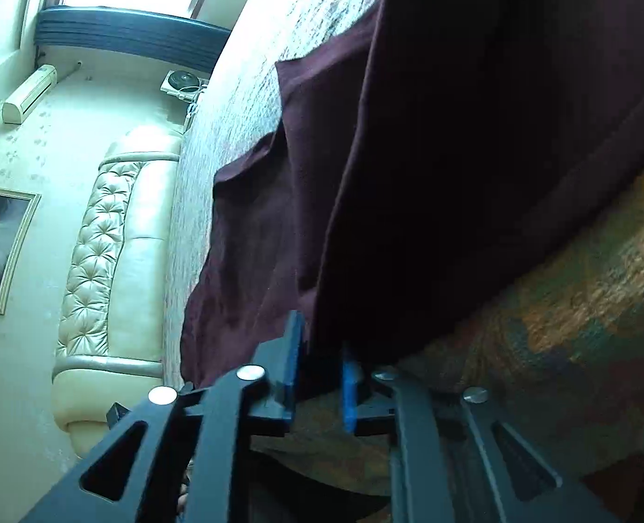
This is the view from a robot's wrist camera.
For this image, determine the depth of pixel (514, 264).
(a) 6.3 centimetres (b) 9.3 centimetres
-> b
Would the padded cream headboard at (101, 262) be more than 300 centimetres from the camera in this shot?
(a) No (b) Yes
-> a
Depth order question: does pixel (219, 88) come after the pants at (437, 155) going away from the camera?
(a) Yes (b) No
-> a
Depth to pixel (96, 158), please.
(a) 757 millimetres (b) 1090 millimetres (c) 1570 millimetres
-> c
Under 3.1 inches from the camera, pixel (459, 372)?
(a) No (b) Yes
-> a
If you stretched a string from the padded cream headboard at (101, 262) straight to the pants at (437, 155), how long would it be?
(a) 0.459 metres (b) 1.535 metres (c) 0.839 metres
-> b
